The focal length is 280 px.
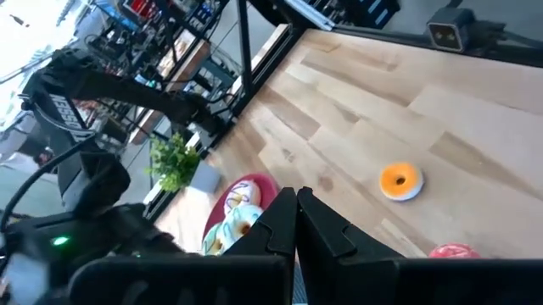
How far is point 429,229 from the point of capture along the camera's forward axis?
292 millimetres

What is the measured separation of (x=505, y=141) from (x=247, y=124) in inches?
20.93

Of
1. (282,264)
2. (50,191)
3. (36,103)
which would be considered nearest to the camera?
(282,264)

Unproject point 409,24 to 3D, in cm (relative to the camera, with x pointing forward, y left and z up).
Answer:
(73.9, -36.9, 35.6)

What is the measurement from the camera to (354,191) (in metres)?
0.38

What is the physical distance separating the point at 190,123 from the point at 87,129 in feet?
1.16

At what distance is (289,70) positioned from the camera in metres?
0.69

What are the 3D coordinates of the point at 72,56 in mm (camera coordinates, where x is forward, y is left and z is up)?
(445, 329, 162)

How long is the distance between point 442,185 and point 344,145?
16.2cm

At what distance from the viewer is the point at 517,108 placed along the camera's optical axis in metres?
0.29

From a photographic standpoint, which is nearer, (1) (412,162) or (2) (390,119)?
(1) (412,162)

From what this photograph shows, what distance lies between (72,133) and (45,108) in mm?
65

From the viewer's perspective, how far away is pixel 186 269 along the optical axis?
0.112 feet

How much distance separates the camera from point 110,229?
309mm

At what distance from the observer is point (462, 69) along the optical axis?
355mm

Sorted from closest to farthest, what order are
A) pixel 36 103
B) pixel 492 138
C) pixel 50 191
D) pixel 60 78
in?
1. pixel 492 138
2. pixel 36 103
3. pixel 60 78
4. pixel 50 191

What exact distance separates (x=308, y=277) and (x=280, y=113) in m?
0.55

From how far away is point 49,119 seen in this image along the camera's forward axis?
14.53 inches

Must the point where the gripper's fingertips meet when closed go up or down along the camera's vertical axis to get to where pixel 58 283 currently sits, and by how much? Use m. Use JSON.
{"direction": "down", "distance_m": 0.095}

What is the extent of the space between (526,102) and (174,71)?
1.76 metres

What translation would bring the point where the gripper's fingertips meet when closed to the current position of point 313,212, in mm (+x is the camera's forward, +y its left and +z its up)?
(-27, -2, 2)

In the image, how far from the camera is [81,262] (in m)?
0.26

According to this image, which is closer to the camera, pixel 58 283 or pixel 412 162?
pixel 58 283

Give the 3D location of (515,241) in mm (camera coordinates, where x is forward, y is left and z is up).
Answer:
(239, -213, -77)

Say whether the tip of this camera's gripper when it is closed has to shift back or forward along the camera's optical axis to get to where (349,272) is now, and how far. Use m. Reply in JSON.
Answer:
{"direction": "back", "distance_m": 0.056}

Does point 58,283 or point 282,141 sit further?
point 282,141

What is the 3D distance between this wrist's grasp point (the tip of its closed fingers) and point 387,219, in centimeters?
26.1
